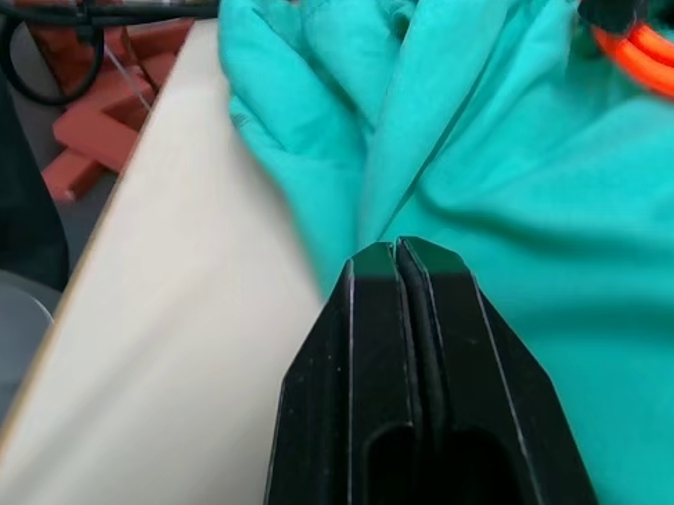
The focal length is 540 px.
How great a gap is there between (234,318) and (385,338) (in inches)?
2.47

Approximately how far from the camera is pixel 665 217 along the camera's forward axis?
0.305 feet

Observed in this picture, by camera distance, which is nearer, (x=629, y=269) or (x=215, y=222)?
(x=629, y=269)

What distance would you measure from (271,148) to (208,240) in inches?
1.12

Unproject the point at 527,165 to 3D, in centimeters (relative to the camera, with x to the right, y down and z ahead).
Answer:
(4.1, -1.9, 11.5)

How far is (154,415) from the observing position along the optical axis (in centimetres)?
10.9

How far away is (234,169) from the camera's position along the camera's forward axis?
16.1 cm

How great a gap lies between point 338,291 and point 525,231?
1.68 inches

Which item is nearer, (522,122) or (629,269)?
(629,269)

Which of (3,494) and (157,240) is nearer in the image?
(3,494)

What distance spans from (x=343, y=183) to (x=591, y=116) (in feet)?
0.190

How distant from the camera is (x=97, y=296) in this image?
13.1 cm

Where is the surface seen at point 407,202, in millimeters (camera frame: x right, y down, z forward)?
(15, -11, 116)

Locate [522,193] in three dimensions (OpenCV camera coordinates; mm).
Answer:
(37, -12, 106)

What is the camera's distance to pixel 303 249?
0.129 metres

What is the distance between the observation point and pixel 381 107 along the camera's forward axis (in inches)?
5.22

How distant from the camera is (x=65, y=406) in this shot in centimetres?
11.3

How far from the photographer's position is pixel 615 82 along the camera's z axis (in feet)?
0.394

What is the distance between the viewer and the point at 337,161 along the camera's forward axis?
5.19 inches
